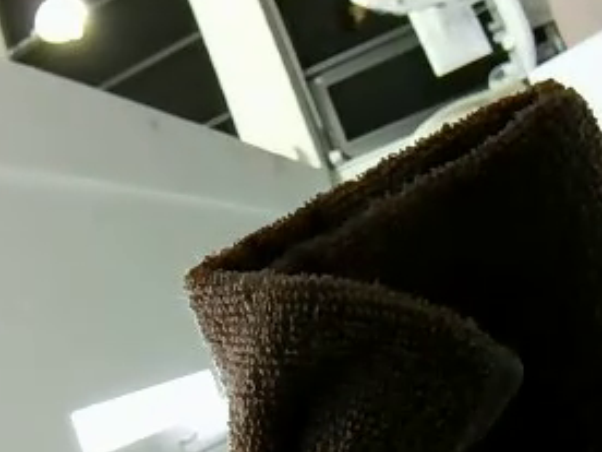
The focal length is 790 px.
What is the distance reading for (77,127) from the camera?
11.310 feet

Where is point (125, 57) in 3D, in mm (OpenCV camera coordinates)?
(-1459, -1431, 6485)

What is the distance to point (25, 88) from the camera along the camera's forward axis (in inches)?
124.40

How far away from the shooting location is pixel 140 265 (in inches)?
139.09

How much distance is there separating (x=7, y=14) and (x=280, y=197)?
9.823 ft

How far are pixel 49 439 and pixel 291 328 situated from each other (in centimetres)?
267.2

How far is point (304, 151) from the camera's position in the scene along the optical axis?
6.525 m

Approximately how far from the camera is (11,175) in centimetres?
290.1

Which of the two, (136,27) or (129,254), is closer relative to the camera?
(129,254)

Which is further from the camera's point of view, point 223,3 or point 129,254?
point 223,3

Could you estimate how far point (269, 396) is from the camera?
4.76 inches

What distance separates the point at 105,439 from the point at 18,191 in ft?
3.288

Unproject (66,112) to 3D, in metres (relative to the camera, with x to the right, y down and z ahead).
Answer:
(-1.031, -0.517, 3.400)

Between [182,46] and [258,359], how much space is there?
6676 mm

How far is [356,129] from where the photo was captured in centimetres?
676.1

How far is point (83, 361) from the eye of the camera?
2904mm

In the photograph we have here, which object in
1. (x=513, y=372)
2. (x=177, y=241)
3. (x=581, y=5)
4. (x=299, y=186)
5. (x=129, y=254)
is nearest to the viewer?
(x=513, y=372)

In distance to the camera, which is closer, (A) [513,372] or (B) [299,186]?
(A) [513,372]

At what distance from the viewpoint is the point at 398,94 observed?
6.605 meters

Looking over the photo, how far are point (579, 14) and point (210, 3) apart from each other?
237.47 inches

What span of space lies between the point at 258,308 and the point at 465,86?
647.6cm

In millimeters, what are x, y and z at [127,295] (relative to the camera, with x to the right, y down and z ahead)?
(-741, 292, 3333)

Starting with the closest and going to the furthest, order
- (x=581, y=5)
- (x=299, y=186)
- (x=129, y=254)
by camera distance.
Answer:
(x=581, y=5) < (x=129, y=254) < (x=299, y=186)
